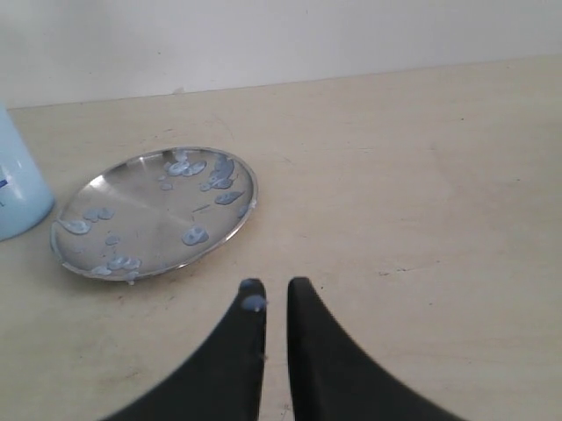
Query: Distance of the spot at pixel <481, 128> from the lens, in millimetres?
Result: 477mm
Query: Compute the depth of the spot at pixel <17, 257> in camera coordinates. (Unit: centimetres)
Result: 39.9cm
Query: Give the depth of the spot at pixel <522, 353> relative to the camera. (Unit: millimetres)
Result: 260mm
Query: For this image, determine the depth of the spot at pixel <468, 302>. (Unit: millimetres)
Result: 294mm
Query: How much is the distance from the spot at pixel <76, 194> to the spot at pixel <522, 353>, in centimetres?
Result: 40.9cm
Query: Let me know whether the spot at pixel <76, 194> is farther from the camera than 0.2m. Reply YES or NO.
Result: YES
